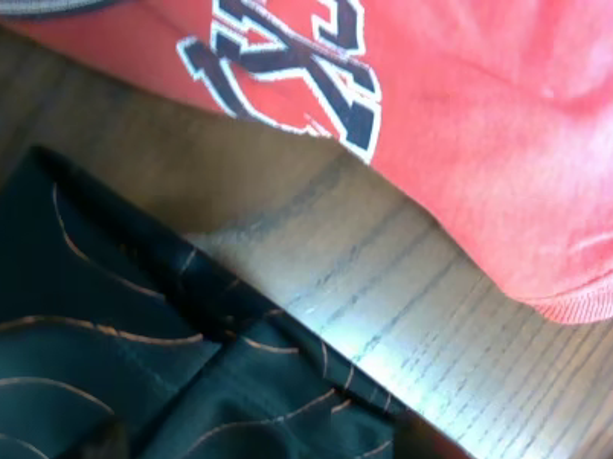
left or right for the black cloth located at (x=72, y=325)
Left.
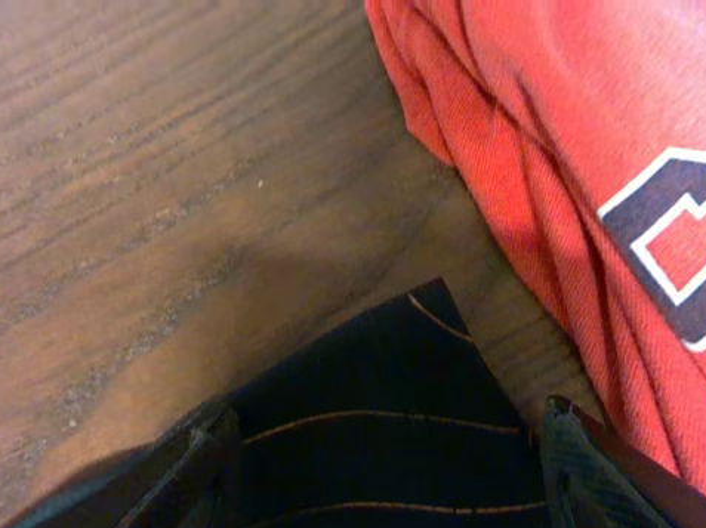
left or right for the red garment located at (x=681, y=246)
Right.
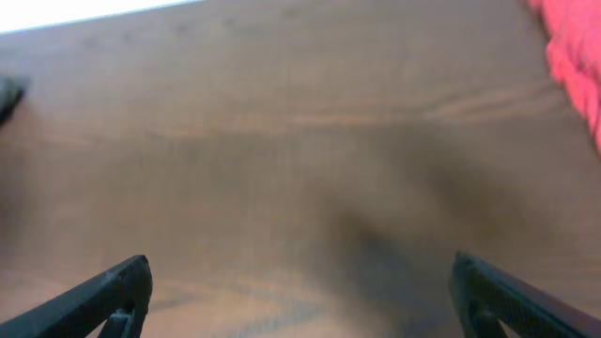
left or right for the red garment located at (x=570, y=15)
Right.
